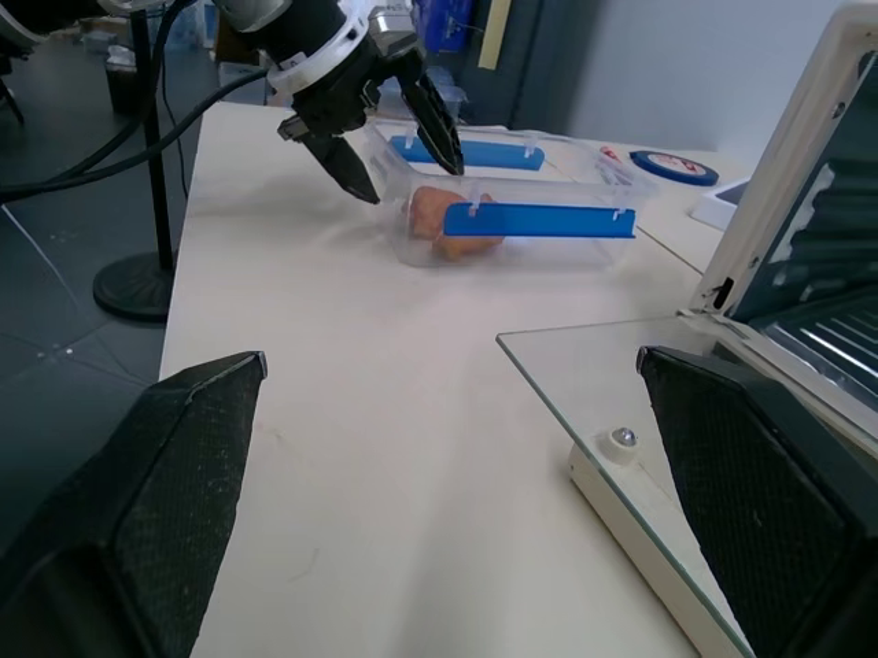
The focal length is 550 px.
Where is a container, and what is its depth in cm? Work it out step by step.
Location: (546, 211)
Edge pixels: (379, 191), (636, 208)
Apparent span = √((636 - 379)² + (208 - 191)²) = 258 px
True span ≈ 18.2 cm
Distance from the camera = focal length × true span / apparent span = 550 × 18.2 / 258 = 38.8 cm
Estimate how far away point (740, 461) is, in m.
0.072
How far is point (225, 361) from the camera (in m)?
0.090
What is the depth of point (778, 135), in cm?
26.8
